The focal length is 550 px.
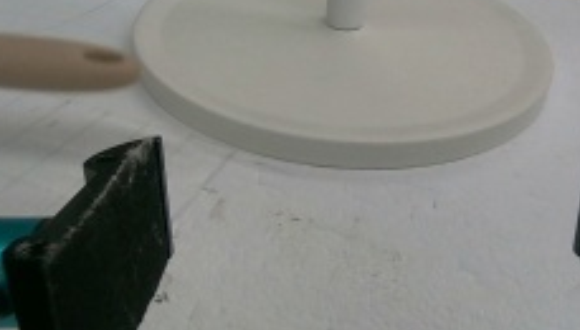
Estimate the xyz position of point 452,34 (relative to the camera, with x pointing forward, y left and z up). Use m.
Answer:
(0.277, -0.083, 0.067)

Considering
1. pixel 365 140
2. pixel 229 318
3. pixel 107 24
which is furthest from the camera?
pixel 107 24

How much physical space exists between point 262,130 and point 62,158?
73 mm

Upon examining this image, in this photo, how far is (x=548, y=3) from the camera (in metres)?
0.351

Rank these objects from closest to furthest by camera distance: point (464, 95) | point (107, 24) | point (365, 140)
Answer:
point (365, 140), point (464, 95), point (107, 24)

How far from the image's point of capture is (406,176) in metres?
0.203

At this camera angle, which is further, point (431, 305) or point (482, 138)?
point (482, 138)

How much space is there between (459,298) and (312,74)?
0.381 ft

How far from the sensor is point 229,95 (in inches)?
8.69

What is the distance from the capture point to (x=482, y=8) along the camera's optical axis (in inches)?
12.05

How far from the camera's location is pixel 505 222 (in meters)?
0.185

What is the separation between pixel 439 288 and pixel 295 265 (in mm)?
43

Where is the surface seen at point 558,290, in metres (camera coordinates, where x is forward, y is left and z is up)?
(0.162, -0.081, -0.038)

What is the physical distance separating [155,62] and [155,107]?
2.1 cm

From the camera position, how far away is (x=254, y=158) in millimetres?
208

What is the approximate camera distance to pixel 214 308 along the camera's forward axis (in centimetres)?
15.4

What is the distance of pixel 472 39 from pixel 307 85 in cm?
10.0

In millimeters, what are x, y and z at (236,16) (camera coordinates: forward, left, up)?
(283, 27, 77)

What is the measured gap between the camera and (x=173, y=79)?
22.8 centimetres

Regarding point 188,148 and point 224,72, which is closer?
point 188,148

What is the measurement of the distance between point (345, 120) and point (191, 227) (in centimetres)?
7.1

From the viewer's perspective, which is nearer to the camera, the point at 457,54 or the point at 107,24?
the point at 457,54

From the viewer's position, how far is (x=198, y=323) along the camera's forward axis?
150 millimetres
